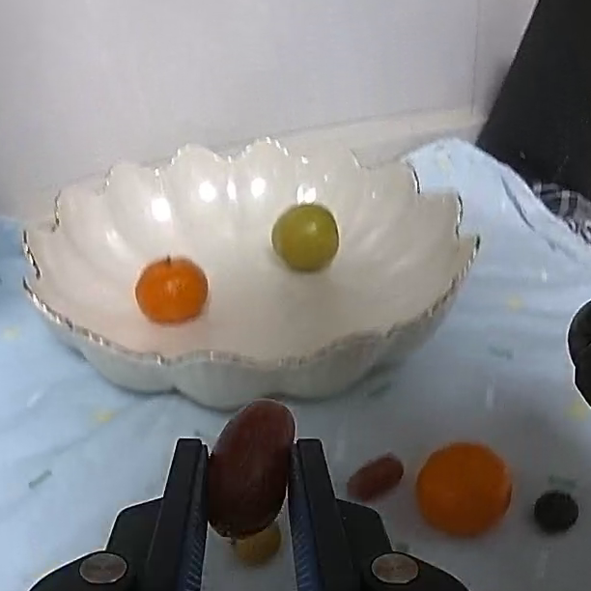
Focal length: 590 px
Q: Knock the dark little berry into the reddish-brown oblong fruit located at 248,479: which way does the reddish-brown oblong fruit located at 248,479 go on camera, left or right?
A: left
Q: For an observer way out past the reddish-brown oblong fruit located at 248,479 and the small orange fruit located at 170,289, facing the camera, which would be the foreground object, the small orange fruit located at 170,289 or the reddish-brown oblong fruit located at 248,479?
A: the small orange fruit
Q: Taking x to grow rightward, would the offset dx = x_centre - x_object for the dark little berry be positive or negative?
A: negative
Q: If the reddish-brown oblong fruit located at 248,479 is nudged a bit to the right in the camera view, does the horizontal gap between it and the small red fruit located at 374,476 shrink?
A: yes
